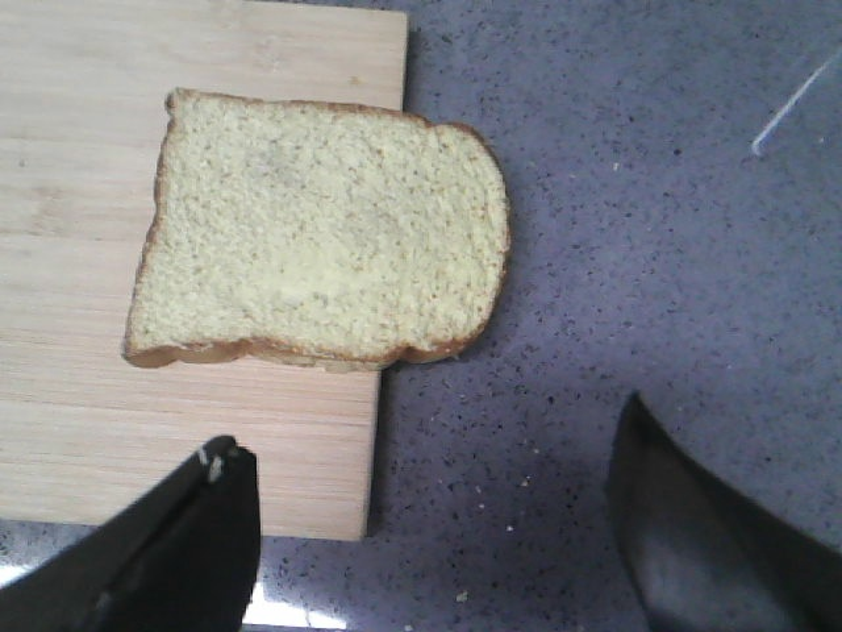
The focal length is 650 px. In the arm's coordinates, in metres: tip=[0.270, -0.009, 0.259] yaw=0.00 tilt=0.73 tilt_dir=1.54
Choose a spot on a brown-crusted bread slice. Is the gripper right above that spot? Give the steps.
Brown-crusted bread slice: pixel (332, 236)
Spot straight below the gripper: (421, 520)
Offset right in the picture ≈ -0.034 m
Offset up in the picture ≈ 0.106 m
Picture right, in the arm's axes = (cos(yaw), sin(yaw)) = (cos(0.00), sin(0.00)) = (1.000, 0.000)
Picture up, in the arm's axes = (-sin(yaw), cos(yaw)) = (0.000, 1.000)
Move = offset right × picture right + offset up × picture up = -0.034 × (1.000, 0.000) + 0.106 × (0.000, 1.000) = (-0.034, 0.106) m
New position = tip + move = (0.270, -0.009) + (-0.034, 0.106) = (0.236, 0.097) m
Distance to move = √((-0.034)² + 0.106²) = 0.111 m
Lined up (within 0.02 m)? 0.111 ≥ 0.02, so no
